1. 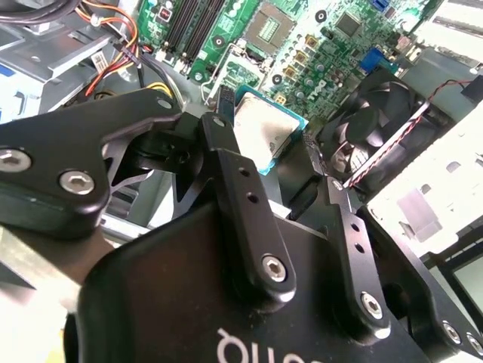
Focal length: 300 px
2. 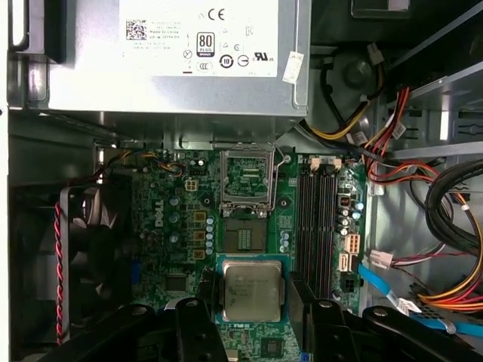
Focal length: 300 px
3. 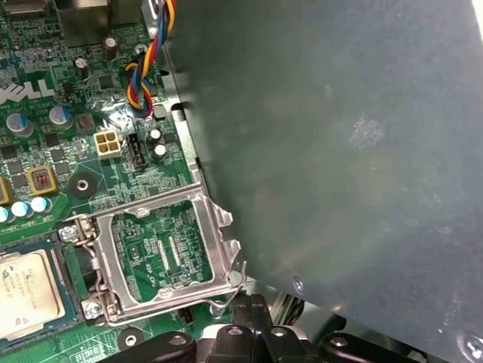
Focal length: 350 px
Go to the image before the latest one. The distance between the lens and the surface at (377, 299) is 31 cm.
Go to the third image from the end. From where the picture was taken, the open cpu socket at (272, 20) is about 30 cm away.
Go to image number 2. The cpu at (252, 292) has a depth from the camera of 15 cm.
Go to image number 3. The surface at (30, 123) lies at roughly 15 cm from the camera.
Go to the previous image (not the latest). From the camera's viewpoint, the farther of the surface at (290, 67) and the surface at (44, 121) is the surface at (44, 121).
